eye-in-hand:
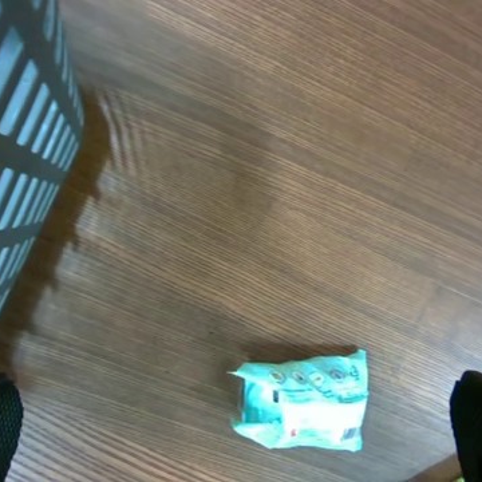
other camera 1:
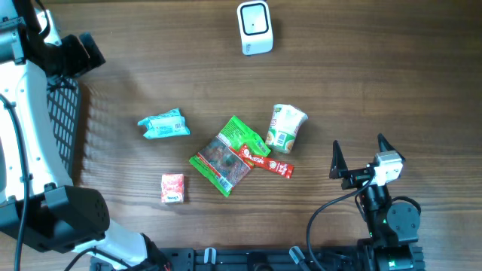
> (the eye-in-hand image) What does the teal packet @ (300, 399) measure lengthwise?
96 mm.
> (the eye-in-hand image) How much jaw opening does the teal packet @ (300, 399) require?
61 mm.
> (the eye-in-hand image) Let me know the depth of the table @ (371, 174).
361 mm.
